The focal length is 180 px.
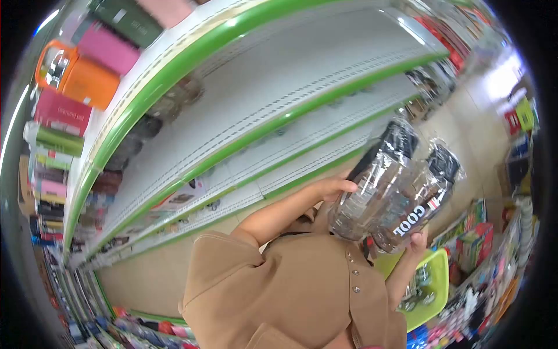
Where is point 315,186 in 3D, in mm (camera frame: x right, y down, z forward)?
(88, 22, 350)

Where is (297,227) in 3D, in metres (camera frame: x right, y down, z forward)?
(0.069, 0.138, 0.455)

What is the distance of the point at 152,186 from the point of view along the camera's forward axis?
581mm

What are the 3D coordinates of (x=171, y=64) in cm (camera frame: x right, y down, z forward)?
(-13.1, -14.5, 17.4)

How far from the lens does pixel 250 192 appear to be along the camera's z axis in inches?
50.01

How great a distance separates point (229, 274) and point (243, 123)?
421 mm

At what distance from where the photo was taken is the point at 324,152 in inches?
45.99

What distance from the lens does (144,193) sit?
59.1 cm

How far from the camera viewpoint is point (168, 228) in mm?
1330

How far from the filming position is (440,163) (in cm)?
19.3

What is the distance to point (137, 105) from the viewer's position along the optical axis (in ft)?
0.65

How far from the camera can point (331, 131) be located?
2.707ft

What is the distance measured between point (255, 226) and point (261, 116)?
29.8 cm

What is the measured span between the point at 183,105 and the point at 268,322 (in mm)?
666

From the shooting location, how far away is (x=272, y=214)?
1.232ft

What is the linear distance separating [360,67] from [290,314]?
0.59m
